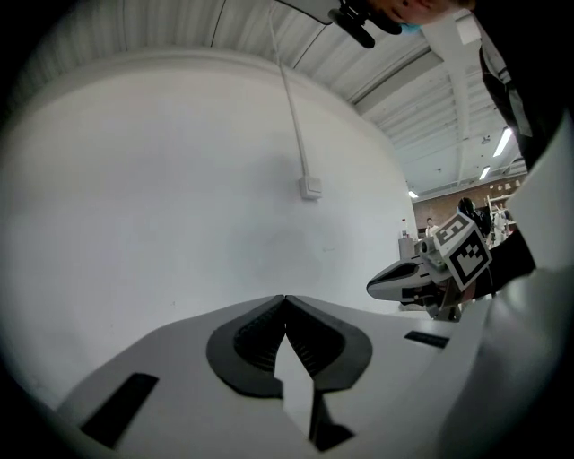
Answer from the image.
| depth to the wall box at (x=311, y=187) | 52.0 centimetres |
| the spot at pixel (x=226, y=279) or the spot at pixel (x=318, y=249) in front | the spot at pixel (x=226, y=279) |
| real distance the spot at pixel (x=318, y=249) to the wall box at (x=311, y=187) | 25.4 centimetres |
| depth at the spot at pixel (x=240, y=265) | 40.1 centimetres |
